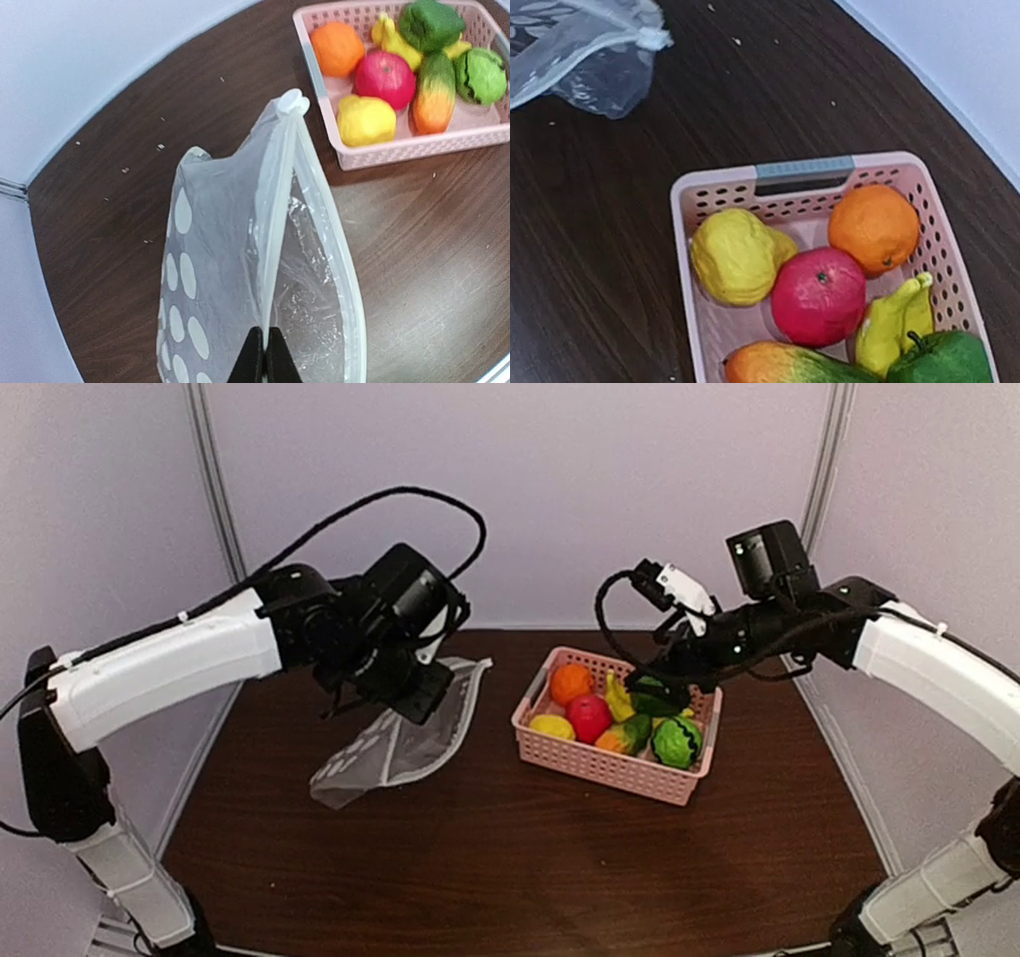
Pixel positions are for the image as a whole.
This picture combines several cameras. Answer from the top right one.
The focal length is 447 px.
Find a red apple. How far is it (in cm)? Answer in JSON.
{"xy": [816, 295], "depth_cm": 30.0}
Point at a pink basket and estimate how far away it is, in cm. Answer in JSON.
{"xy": [687, 281], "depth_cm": 28.9}
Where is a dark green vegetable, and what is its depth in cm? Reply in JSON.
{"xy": [947, 374], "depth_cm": 25.0}
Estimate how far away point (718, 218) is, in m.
0.330
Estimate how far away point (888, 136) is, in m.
0.463
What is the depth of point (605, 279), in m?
0.367
